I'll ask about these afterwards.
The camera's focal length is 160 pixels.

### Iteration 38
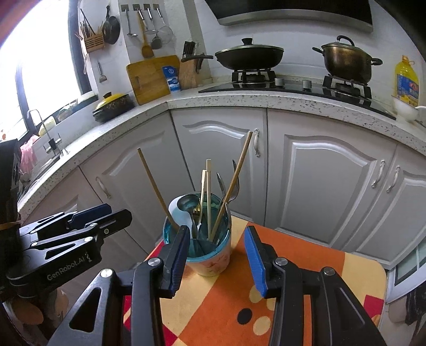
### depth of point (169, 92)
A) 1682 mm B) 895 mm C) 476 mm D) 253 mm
B)

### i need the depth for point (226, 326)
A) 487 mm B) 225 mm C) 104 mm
B)

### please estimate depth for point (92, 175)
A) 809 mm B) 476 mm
B)

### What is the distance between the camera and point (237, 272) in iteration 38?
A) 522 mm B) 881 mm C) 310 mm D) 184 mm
C)

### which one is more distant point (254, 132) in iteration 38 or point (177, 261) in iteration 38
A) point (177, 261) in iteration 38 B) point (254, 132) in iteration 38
B)


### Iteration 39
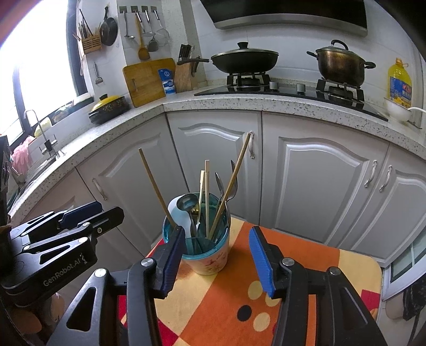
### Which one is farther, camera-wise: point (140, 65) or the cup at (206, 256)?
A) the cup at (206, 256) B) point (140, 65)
B)

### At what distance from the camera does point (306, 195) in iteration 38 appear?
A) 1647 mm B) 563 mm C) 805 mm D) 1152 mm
B)

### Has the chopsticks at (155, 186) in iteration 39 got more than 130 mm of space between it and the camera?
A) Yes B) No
A)

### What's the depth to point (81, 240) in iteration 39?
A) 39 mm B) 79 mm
B)

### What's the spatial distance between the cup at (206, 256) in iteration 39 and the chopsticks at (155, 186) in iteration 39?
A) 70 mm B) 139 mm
B)

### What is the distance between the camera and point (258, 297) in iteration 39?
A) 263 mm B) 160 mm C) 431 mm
A)

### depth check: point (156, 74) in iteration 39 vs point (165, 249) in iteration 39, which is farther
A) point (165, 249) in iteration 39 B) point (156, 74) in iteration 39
B)

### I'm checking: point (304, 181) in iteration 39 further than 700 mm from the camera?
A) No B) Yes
A)

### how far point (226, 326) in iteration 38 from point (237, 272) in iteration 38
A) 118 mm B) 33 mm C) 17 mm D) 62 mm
A)

